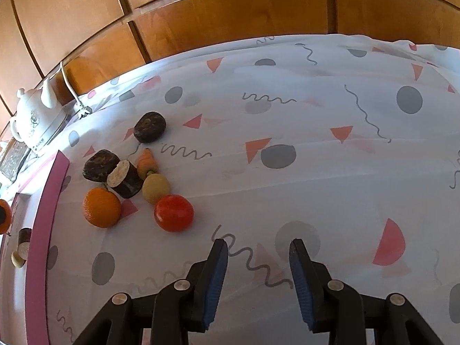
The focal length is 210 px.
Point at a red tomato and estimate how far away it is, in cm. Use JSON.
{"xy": [173, 212], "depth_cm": 14.4}
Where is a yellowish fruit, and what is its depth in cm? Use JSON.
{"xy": [156, 186], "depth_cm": 16.3}
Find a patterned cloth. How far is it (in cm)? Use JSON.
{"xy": [365, 148], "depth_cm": 17.6}
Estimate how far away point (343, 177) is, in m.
0.161
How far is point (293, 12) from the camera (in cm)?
28.8
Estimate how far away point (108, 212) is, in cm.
15.1
